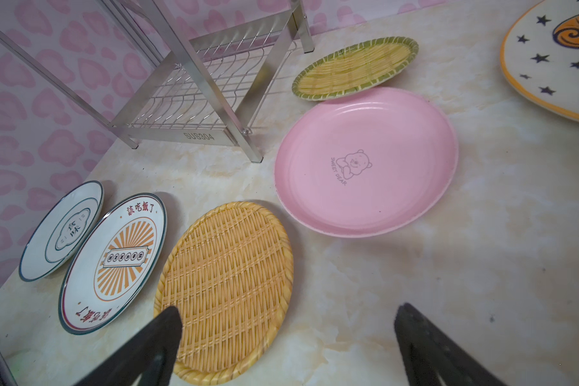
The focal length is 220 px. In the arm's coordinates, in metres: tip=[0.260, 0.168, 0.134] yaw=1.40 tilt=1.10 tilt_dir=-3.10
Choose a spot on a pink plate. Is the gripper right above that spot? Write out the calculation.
Pink plate: pixel (367, 160)
Where the gripper would land: (341, 334)
Gap right in the picture ≈ 0.056 m
Gap up in the picture ≈ 0.171 m
Picture right, in the arm's axes = (cos(yaw), sin(yaw)) = (cos(1.40), sin(1.40)) = (0.170, 0.985)
Picture up, in the arm's axes = (-sin(yaw), cos(yaw)) = (-0.985, 0.170)
Move = gap right · picture right + gap up · picture up = 0.056 · (0.170, 0.985) + 0.171 · (-0.985, 0.170) = (-0.159, 0.084) m
New position = tip + move = (0.260, 0.168) + (-0.159, 0.084) = (0.101, 0.252) m
Length of the move = √((-0.159)² + 0.084²) = 0.180 m
Lined up (within 0.02 m)? 0.180 ≥ 0.02, so no
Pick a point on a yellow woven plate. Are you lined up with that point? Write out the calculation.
Yellow woven plate: pixel (227, 273)
Where the gripper would land: (341, 334)
Gap right in the picture ≈ -0.125 m
Gap up in the picture ≈ 0.060 m
Picture right, in the arm's axes = (cos(yaw), sin(yaw)) = (cos(1.40), sin(1.40)) = (0.170, 0.985)
Picture up, in the arm's axes = (-sin(yaw), cos(yaw)) = (-0.985, 0.170)
Move = gap right · picture right + gap up · picture up = -0.125 · (0.170, 0.985) + 0.060 · (-0.985, 0.170) = (-0.080, -0.113) m
New position = tip + move = (0.260, 0.168) + (-0.080, -0.113) = (0.180, 0.055) m
Length of the move = √((-0.080)² + (-0.113)²) = 0.138 m
Lined up (within 0.02 m)? 0.138 ≥ 0.02, so no
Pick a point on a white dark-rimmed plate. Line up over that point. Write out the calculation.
White dark-rimmed plate: pixel (113, 263)
Where the gripper would land: (341, 334)
Gap right in the picture ≈ -0.349 m
Gap up in the picture ≈ 0.095 m
Picture right, in the arm's axes = (cos(yaw), sin(yaw)) = (cos(1.40), sin(1.40)) = (0.170, 0.985)
Picture up, in the arm's axes = (-sin(yaw), cos(yaw)) = (-0.985, 0.170)
Move = gap right · picture right + gap up · picture up = -0.349 · (0.170, 0.985) + 0.095 · (-0.985, 0.170) = (-0.153, -0.328) m
New position = tip + move = (0.260, 0.168) + (-0.153, -0.328) = (0.107, -0.160) m
Length of the move = √((-0.153)² + (-0.328)²) = 0.362 m
Lined up before the move (within 0.02 m)? 0.362 ≥ 0.02, so no
